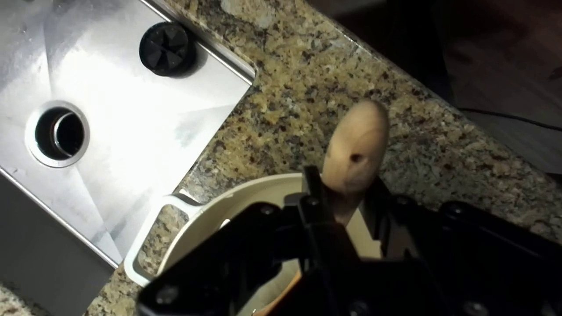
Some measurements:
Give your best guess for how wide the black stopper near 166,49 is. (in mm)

It measures about 87 mm.

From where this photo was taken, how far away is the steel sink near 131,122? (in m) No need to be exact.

It's about 0.54 m away.

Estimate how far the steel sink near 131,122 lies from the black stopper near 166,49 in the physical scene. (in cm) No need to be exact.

That's roughly 14 cm.

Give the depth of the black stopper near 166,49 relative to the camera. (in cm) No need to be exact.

49 cm or so.

